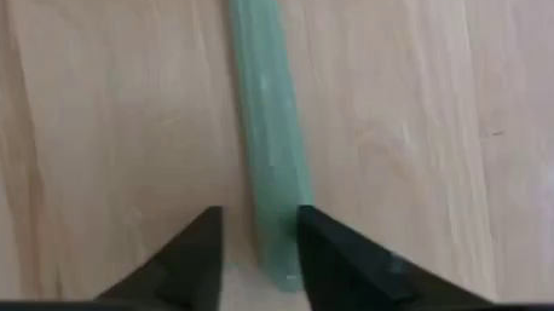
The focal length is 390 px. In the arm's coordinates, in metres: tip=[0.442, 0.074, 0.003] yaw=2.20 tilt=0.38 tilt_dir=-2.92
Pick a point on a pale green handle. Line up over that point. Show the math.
Pale green handle: pixel (278, 251)
Spot straight below the gripper: (255, 214)
Gap right in the picture ~ 0.007 m
Gap up in the picture ~ -0.011 m
Picture right, in the arm's axes = (cos(yaw), sin(yaw)) = (cos(2.20), sin(2.20)) = (-0.589, 0.808)
Picture up, in the arm's axes = (-sin(yaw), cos(yaw)) = (-0.808, -0.589)
Move = gap right * picture right + gap up * picture up = 0.007 * (-0.589, 0.808) + (-0.011) * (-0.808, -0.589) = (0.005, 0.012) m
New position = tip + move = (0.442, 0.074) + (0.005, 0.012) = (0.447, 0.086) m
Distance to move = sqrt(0.005**2 + 0.012**2) = 0.013 m
Lined up before moving (within 0.02 m)? 0.013 < 0.02, so yes
